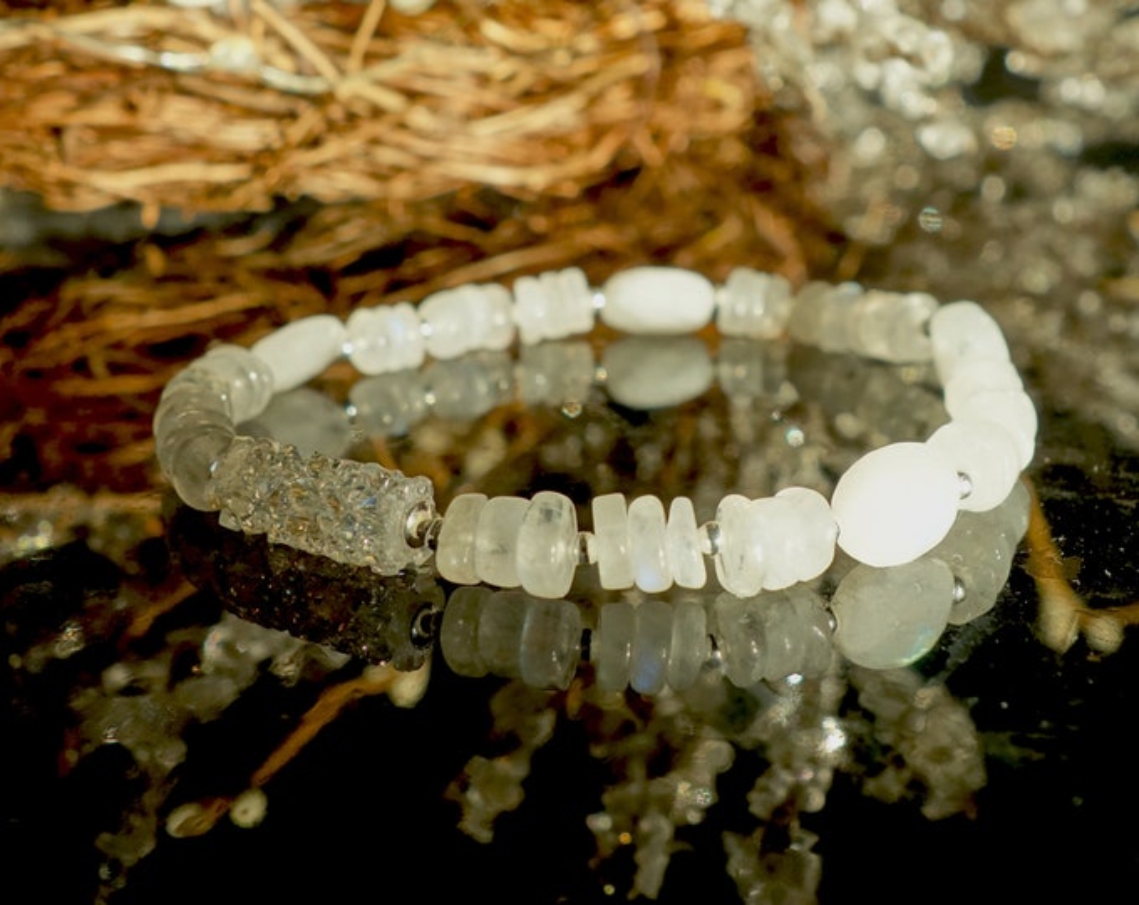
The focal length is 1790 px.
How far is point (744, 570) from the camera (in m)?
0.13
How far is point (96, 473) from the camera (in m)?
0.14
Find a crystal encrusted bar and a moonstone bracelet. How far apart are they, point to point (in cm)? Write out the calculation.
Crystal encrusted bar: at (320, 503), depth ~ 12.9 cm
Moonstone bracelet: at (623, 528), depth ~ 12.9 cm
Difference across the image ~ 2.2 cm
Depth difference = 12.9 - 12.9 = 0.0 cm
Straight-line distance = sqrt(difference across the image**2 + depth difference**2) = sqrt(2.2**2 + 0.0**2) = 2.2 cm
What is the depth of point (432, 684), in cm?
12.2
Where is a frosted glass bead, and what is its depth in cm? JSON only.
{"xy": [895, 503], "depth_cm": 12.8}
